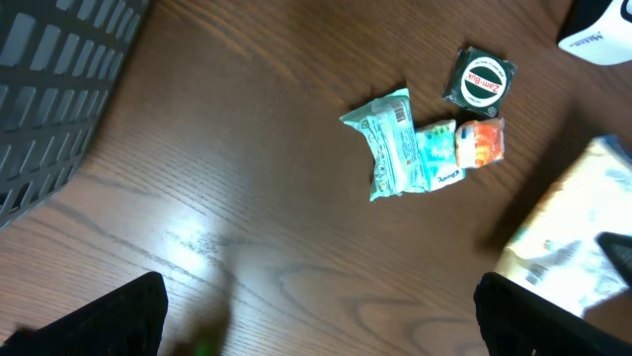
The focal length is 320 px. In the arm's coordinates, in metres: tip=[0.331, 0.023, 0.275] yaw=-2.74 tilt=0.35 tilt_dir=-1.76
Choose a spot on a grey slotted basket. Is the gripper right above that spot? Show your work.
Grey slotted basket: at (66, 38)
Going straight down, the gripper lands at: (268, 166)
Gap right in the picture: about -0.131 m
Gap up in the picture: about 0.101 m
Picture right, in the arm's axes = (cos(yaw), sin(yaw)) = (cos(-2.74), sin(-2.74)) = (-0.920, -0.391)
Picture up, in the arm's axes = (-sin(yaw), cos(yaw)) = (0.391, -0.920)
Move = gap right * picture right + gap up * picture up = -0.131 * (-0.920, -0.391) + 0.101 * (0.391, -0.920) = (0.160, -0.042) m
Goal = tip + move = (0.331, 0.023) + (0.160, -0.042) = (0.491, -0.019) m
Length of the move = sqrt(0.160^2 + (-0.042)^2) = 0.165 m
Lined up (within 0.02 m)? 0.165 >= 0.02, so no
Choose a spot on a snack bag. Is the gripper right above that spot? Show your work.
Snack bag: at (479, 133)
Going straight down, the gripper lands at: (268, 166)
Gap right in the picture: about 0.230 m
Gap up in the picture: about 0.040 m
Picture right, in the arm's axes = (cos(yaw), sin(yaw)) = (cos(-2.74), sin(-2.74)) = (-0.920, -0.391)
Picture up, in the arm's axes = (-sin(yaw), cos(yaw)) = (0.391, -0.920)
Move = gap right * picture right + gap up * picture up = 0.230 * (-0.920, -0.391) + 0.040 * (0.391, -0.920) = (-0.196, -0.127) m
Goal = tip + move = (0.331, 0.023) + (-0.196, -0.127) = (0.135, -0.104) m
Length of the move = sqrt((-0.196)^2 + (-0.127)^2) = 0.234 m
Lined up (within 0.02 m)? 0.234 >= 0.02, so no
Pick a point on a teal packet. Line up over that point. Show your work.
Teal packet: at (382, 119)
Going straight down, the gripper lands at: (268, 166)
Gap right in the picture: about 0.120 m
Gap up in the picture: about 0.055 m
Picture right, in the arm's axes = (cos(yaw), sin(yaw)) = (cos(-2.74), sin(-2.74)) = (-0.920, -0.391)
Picture up, in the arm's axes = (-sin(yaw), cos(yaw)) = (0.391, -0.920)
Move = gap right * picture right + gap up * picture up = 0.120 * (-0.920, -0.391) + 0.055 * (0.391, -0.920) = (-0.089, -0.098) m
Goal = tip + move = (0.331, 0.023) + (-0.089, -0.098) = (0.242, -0.075) m
Length of the move = sqrt((-0.089)^2 + (-0.098)^2) = 0.132 m
Lined up to begin with (within 0.02 m)? 0.132 >= 0.02, so no
